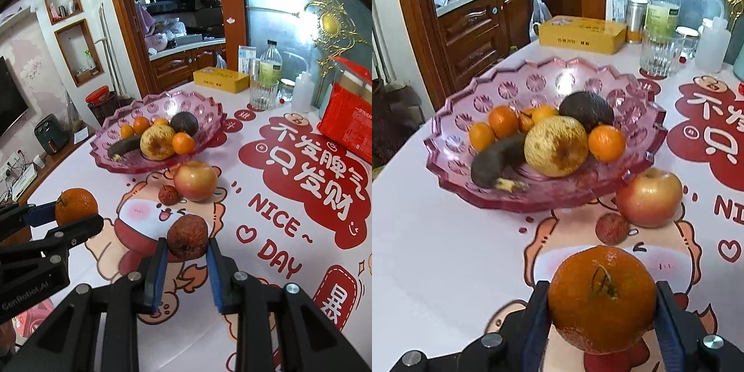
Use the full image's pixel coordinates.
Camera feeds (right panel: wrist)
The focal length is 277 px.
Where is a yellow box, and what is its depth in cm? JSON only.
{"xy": [581, 33], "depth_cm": 48.8}
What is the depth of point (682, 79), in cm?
47.6
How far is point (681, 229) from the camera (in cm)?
29.6
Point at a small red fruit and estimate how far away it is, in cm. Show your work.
Pixel: (612, 227)
Edges: (599, 217), (623, 240)
Apparent span = sqrt((623 - 599)^2 + (240 - 217)^2) = 33 px
True span: about 3.3 cm
Depth = focal length * true span / apparent span = 277 * 3.3 / 33 = 27.7 cm
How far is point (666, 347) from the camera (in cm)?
9.1
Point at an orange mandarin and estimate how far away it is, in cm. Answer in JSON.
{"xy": [602, 298], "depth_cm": 9.5}
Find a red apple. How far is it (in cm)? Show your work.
Pixel: (649, 197)
Edges: (627, 220), (678, 178)
Apparent span = sqrt((678 - 627)^2 + (220 - 178)^2) = 66 px
True span: about 6.5 cm
Depth = focal length * true span / apparent span = 277 * 6.5 / 66 = 27.3 cm
